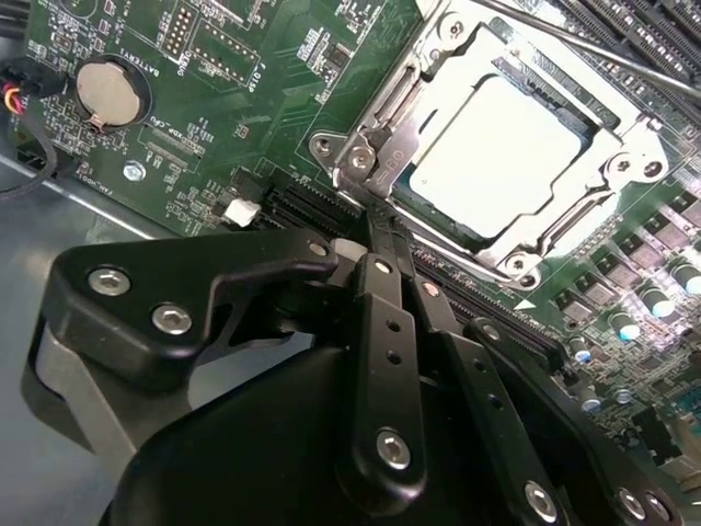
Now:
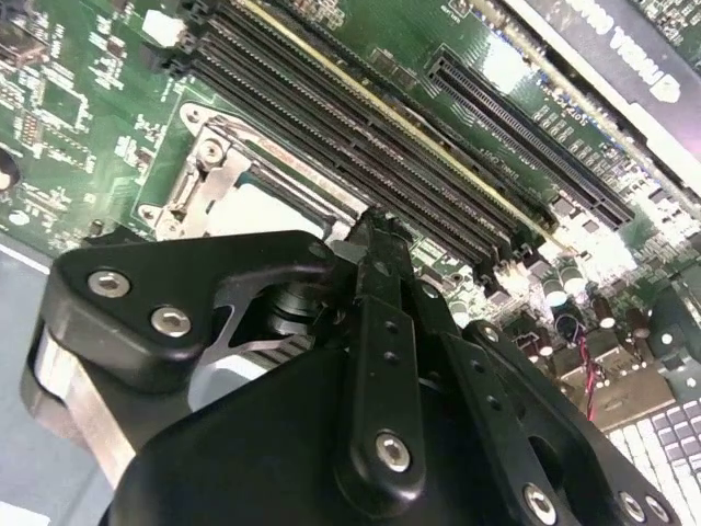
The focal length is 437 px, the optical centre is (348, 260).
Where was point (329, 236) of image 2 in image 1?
[584, 152]
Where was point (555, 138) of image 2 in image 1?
out of view
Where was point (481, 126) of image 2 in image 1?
out of view
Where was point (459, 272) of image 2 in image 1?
out of view
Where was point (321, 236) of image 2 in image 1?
[577, 152]
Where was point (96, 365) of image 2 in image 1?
on the gripper
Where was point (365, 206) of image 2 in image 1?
[633, 108]
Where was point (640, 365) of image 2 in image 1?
out of view
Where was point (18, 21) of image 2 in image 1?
out of view
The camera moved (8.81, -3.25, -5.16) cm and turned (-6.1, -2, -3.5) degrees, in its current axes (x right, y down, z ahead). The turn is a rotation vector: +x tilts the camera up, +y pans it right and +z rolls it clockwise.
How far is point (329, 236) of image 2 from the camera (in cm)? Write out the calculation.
Same point in image 1: (584, 152)
Lens distortion: small
Without the rotation = (584, 152) rotated by (6.1, 2, 3.5) degrees = (620, 114)
Parallax in x = 620 − 329 = 291 px
Pixels from centre = 620 − 348 = 272 px
Depth = (focal length × move right − pixels from centre × move ahead) ÷ parallax = (437 × 8.81 − 272 × (-5.16)) ÷ 291 = (3849.97 − (-1403.52)) ÷ 291 = 5253.49 ÷ 291 = 18.1 cm
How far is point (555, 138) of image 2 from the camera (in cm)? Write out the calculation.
Same point in image 1: out of view, so can't triangulate
Depth ≈ 14.7 cm
